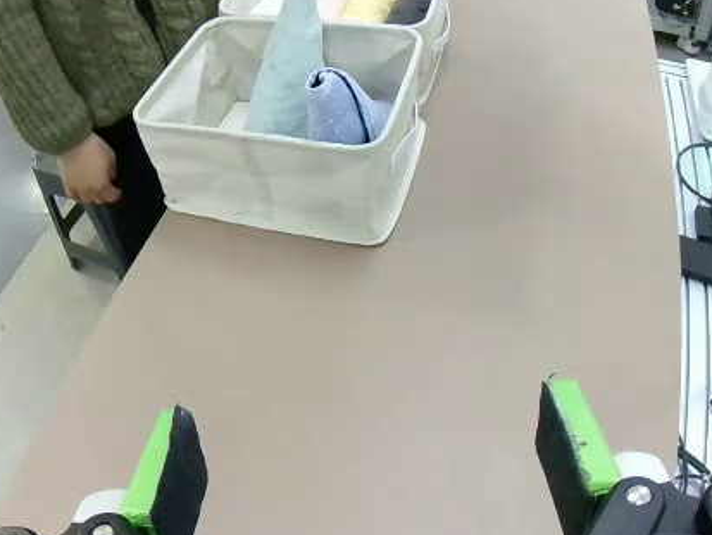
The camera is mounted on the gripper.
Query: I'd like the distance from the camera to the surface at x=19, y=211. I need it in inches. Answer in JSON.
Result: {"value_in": 78.5}
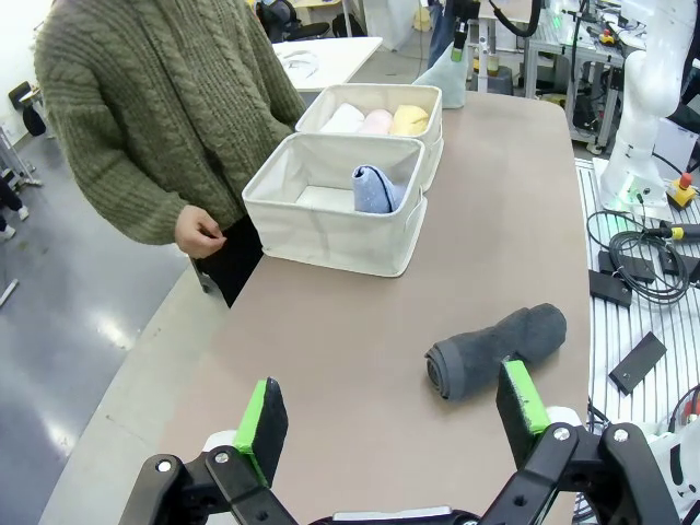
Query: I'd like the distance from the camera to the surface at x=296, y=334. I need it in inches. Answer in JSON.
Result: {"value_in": 24.4}
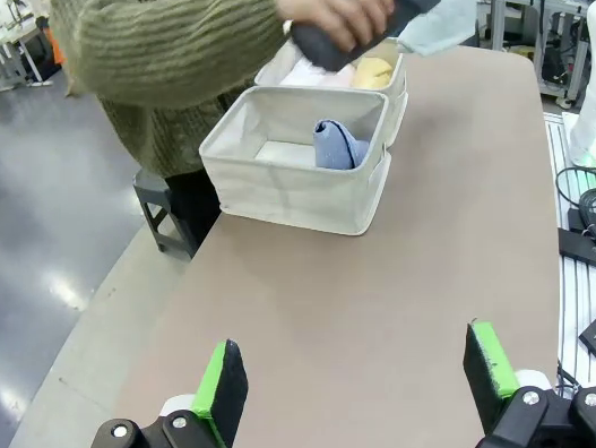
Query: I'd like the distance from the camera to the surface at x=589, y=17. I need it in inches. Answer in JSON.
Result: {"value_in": 28.4}
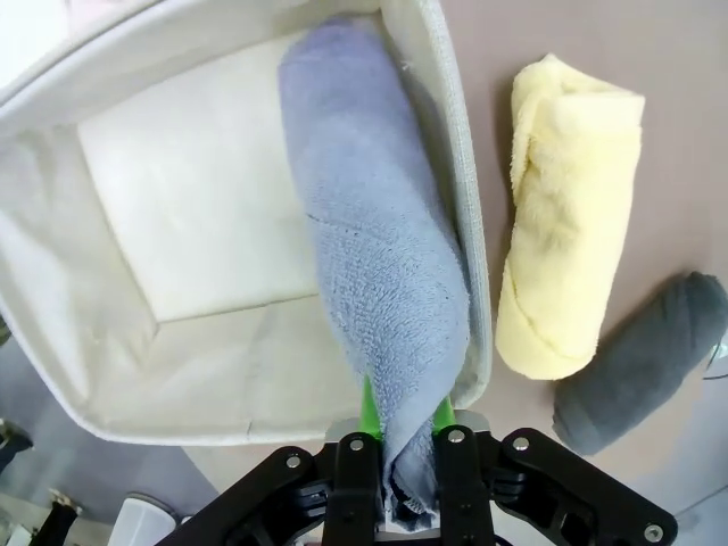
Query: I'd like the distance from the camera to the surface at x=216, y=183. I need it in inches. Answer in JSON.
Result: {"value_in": 11.3}
